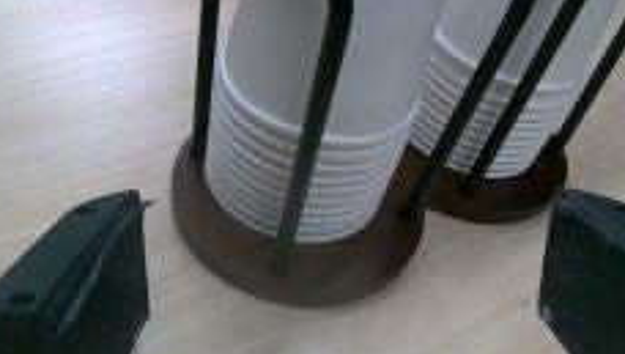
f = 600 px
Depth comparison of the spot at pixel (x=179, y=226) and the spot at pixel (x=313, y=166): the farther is the spot at pixel (x=179, y=226).
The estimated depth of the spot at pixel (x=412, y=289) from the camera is 23.8 centimeters.
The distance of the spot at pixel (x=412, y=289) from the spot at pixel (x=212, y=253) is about 8.1 centimeters.
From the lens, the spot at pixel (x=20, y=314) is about 6.4 centimeters away.
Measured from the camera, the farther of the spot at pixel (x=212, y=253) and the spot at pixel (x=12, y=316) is the spot at pixel (x=212, y=253).
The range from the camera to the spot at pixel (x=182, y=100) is 29.1 centimeters.
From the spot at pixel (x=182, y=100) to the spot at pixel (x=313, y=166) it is 13.1 centimeters.
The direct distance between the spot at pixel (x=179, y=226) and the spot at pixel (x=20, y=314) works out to 16.5 centimeters.
